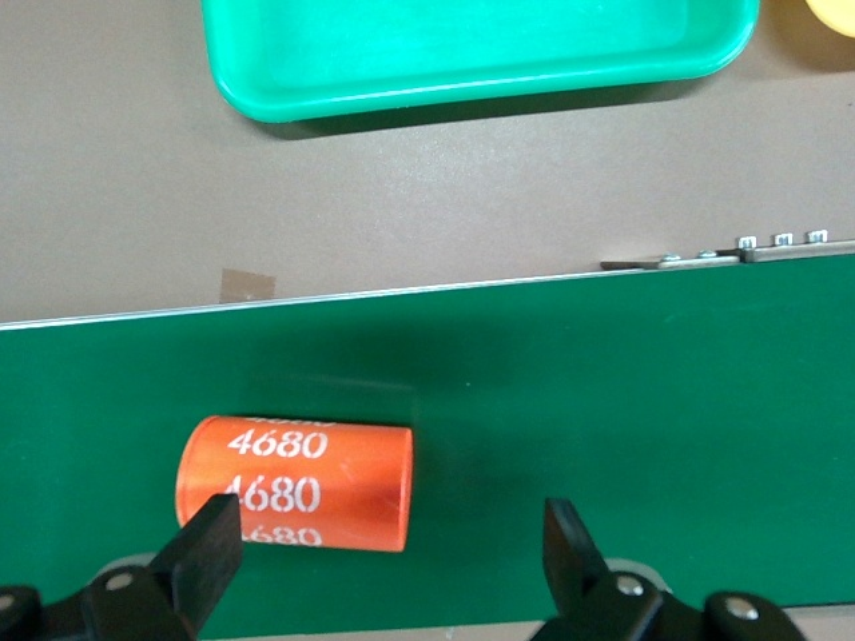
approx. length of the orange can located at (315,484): 8.5 centimetres.
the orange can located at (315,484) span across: 4.5 centimetres.
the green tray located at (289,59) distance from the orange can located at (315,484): 20.9 centimetres.
